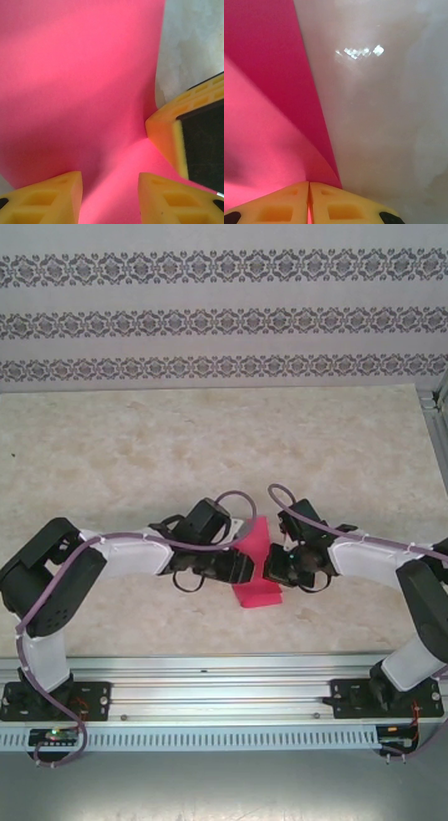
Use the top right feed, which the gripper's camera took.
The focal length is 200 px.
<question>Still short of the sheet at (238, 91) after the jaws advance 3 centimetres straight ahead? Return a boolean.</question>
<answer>false</answer>
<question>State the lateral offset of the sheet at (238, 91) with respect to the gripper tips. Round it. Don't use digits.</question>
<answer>three centimetres left</answer>
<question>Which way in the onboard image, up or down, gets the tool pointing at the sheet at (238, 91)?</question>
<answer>up</answer>
